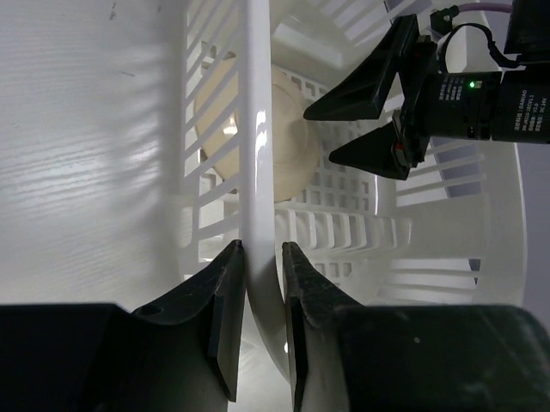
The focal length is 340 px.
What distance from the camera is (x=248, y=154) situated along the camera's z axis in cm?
13.6

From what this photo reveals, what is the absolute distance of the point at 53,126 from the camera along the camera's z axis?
0.241 m

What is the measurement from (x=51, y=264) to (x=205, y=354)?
0.744 feet

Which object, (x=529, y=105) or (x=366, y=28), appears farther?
(x=366, y=28)

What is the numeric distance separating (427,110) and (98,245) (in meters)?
0.290

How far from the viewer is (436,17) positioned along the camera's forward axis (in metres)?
0.333

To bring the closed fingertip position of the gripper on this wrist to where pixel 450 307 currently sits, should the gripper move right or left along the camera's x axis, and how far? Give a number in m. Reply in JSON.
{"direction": "right", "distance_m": 0.023}

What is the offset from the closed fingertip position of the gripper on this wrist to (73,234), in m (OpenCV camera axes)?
(-0.139, 0.001, 0.087)

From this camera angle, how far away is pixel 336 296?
0.078 m

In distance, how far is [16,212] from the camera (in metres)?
0.220

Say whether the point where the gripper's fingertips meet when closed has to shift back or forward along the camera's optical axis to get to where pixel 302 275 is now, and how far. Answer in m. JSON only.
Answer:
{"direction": "back", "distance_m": 0.048}

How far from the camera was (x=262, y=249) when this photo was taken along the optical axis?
0.431ft

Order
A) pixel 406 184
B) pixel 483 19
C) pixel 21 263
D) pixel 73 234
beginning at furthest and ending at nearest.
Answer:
1. pixel 406 184
2. pixel 483 19
3. pixel 73 234
4. pixel 21 263

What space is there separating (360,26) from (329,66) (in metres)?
0.052

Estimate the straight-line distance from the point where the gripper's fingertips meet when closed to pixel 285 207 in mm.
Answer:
196

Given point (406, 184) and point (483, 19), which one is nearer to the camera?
point (483, 19)

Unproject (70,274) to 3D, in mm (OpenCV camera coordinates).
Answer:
(-143, 44, 231)

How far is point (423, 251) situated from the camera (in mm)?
378

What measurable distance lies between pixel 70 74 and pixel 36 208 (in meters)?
0.107

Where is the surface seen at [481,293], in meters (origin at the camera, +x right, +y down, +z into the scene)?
(0.186, 0.075, 0.303)

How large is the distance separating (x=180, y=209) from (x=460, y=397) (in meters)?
0.278

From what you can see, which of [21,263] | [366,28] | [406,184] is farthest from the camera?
[406,184]

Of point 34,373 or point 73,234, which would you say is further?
point 73,234

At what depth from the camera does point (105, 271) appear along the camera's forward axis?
0.244 metres

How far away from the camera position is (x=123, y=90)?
10.89 inches

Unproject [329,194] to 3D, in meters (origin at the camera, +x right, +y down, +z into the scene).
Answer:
(0.059, -0.019, 0.380)

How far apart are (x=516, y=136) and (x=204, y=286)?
282 mm
